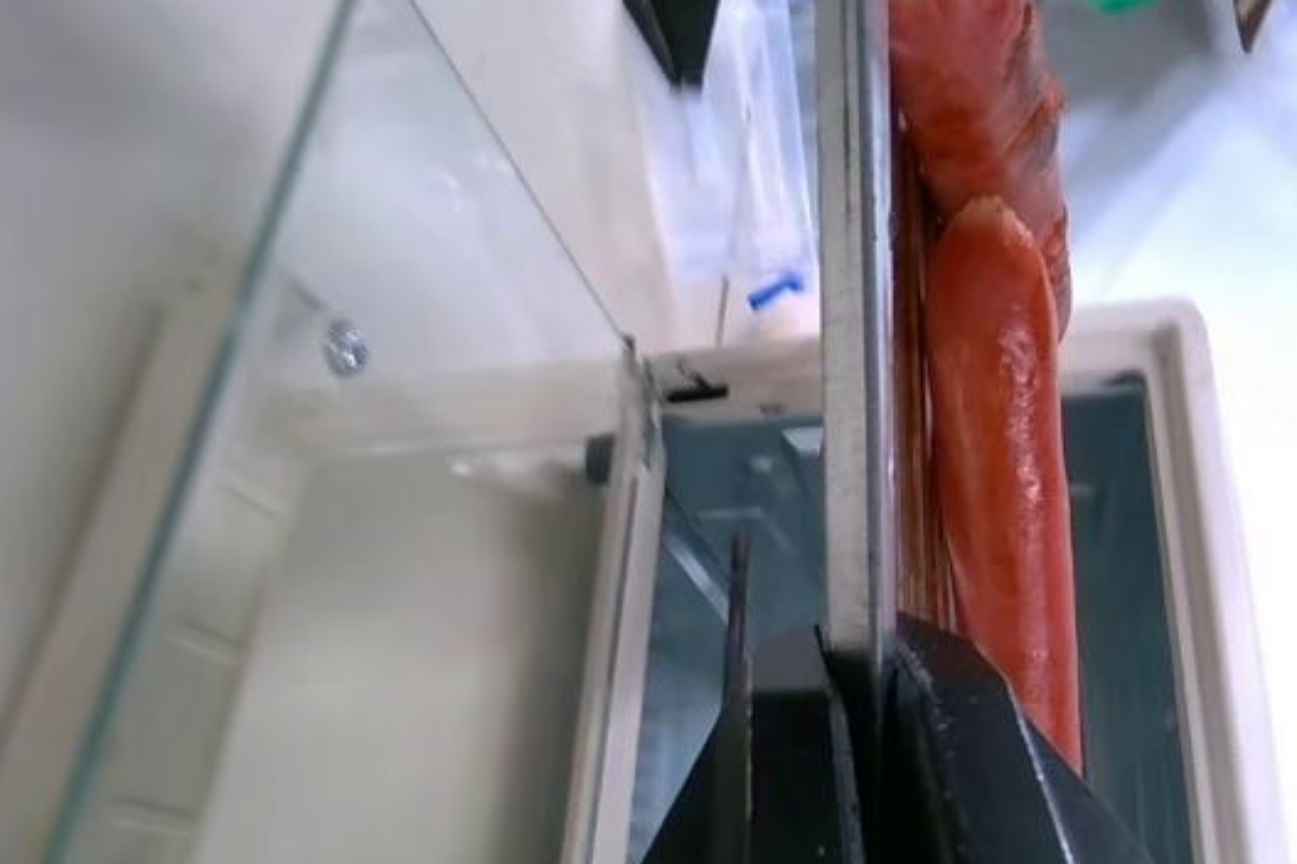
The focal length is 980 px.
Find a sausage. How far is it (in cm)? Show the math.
Pixel: (1002, 498)
Opposite edges: (935, 492), (1065, 482)
Span in pixels = √((1065 − 935)² + (492 − 482)²) = 130 px
Real span ≈ 1.7 cm
Depth = focal length × real span / span in pixels = 980 × 1.7 / 130 = 12.8 cm
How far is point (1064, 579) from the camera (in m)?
0.125
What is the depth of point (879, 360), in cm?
8.9
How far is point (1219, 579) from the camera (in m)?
0.253
